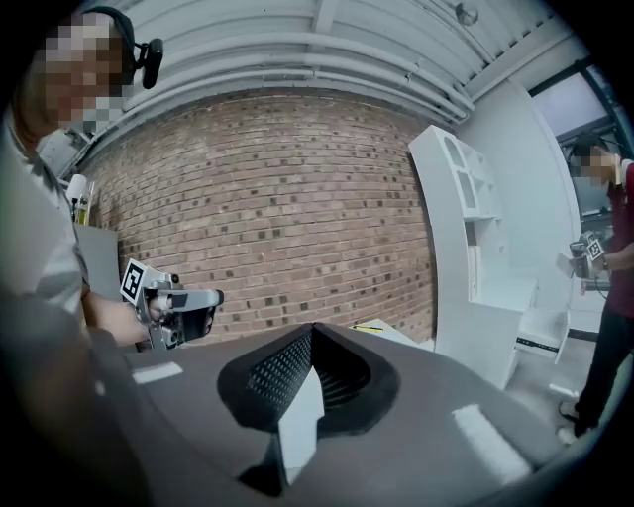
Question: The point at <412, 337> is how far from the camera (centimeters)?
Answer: 92.5 cm

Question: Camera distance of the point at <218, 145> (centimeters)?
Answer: 70.3 cm

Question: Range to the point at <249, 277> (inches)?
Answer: 28.7 in

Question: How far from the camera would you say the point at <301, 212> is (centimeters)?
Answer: 79.0 cm

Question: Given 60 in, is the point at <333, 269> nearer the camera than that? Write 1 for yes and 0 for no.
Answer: 1

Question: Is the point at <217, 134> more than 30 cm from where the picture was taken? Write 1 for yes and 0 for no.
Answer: 1

